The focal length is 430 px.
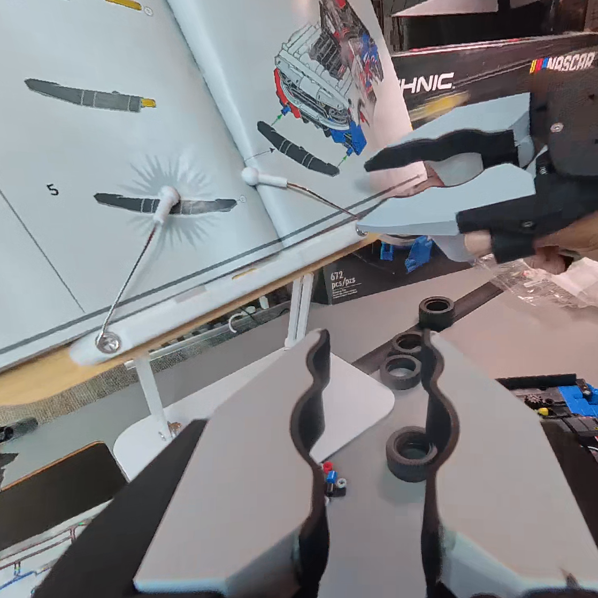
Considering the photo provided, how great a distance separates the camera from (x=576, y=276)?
0.48 m

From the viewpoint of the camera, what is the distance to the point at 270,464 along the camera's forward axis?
8.1 cm

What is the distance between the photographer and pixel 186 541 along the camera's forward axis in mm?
67

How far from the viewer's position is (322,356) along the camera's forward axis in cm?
12.5

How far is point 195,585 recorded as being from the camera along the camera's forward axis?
6.0 cm

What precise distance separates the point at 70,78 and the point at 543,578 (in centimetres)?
29.3

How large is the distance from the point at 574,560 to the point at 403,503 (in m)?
0.27

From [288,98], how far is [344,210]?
7.6 centimetres

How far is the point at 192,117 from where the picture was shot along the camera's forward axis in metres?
0.29

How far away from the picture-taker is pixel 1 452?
431 millimetres

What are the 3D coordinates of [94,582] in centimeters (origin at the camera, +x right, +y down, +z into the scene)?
(-2.9, 4.2, 6.3)

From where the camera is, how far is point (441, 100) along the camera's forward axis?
0.50 metres

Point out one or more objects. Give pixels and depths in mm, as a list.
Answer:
- partly built car (586, 429): 244 mm
- instruction booklet (86, 84): 265 mm

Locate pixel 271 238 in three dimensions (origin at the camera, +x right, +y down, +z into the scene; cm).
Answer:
(-1.4, -3.5, 30.0)
